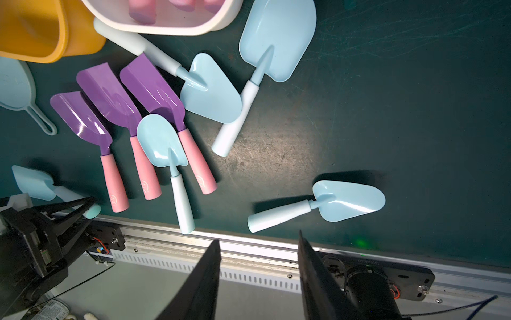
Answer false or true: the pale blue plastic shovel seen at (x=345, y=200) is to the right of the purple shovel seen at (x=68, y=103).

True

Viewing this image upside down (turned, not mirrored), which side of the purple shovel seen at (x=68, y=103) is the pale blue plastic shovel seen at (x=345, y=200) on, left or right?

Left

